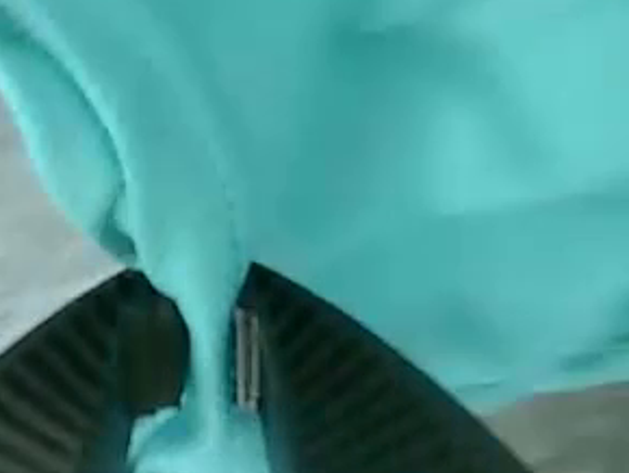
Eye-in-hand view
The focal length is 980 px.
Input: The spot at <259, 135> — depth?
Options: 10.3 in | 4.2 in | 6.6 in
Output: 6.6 in
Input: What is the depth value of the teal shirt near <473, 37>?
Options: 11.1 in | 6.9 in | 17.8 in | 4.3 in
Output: 6.9 in
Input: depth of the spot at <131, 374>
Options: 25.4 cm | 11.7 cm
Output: 11.7 cm
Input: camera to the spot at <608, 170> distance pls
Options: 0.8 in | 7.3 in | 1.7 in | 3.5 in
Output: 7.3 in
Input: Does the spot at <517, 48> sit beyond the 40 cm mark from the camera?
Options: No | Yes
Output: No
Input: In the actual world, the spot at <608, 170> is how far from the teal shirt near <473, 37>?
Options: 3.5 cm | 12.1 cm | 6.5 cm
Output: 3.5 cm
